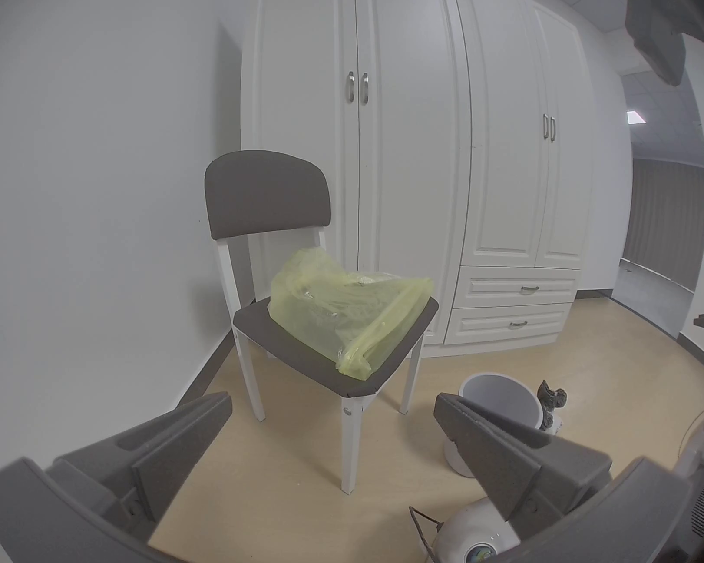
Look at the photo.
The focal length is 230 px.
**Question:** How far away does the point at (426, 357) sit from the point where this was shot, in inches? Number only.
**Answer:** 39.0

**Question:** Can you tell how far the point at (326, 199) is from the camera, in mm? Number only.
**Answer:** 682

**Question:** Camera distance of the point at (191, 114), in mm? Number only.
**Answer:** 605

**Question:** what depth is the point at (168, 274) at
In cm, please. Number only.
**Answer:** 58.6

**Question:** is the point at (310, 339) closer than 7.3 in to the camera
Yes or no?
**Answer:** no

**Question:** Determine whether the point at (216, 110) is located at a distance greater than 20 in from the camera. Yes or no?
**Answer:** yes

